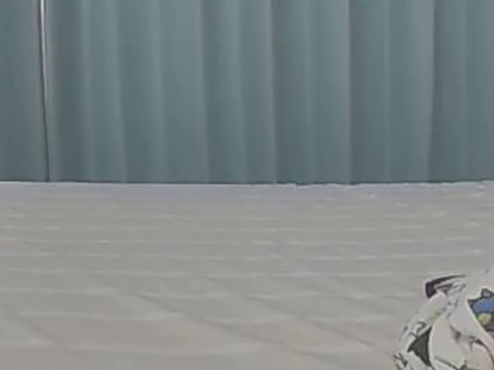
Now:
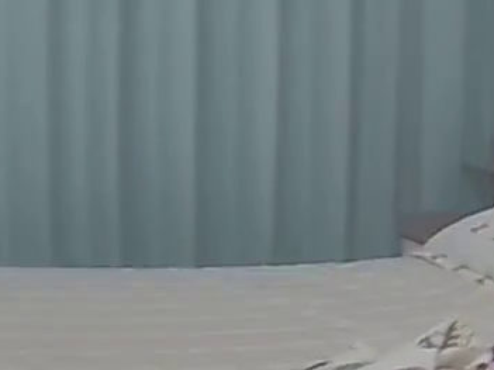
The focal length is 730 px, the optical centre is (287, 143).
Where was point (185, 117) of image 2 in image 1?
[339, 38]
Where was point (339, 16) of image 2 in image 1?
out of view
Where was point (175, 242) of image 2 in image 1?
[330, 163]
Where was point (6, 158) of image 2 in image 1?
[163, 82]
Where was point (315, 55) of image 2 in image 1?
out of view
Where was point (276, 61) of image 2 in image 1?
out of view
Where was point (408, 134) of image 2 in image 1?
out of view
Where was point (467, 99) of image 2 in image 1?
out of view
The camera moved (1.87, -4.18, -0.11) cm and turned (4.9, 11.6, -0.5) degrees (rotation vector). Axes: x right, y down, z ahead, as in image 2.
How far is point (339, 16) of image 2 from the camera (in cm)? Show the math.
In image 1: out of view, so can't triangulate
Estimated depth ≈ 189.4 cm
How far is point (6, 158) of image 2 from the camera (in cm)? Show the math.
In image 1: (163, 82)
Lens distortion: too large to triangulate
Estimated depth ≈ 174.5 cm
